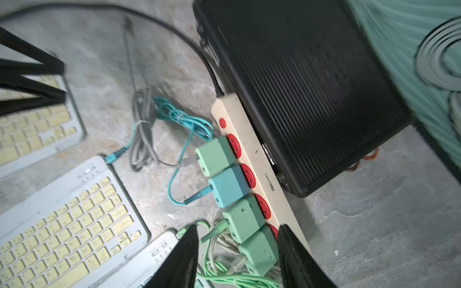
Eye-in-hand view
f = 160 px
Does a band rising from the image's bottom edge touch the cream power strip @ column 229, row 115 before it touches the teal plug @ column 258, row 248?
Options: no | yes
no
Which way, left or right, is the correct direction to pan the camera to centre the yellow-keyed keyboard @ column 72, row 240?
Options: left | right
left
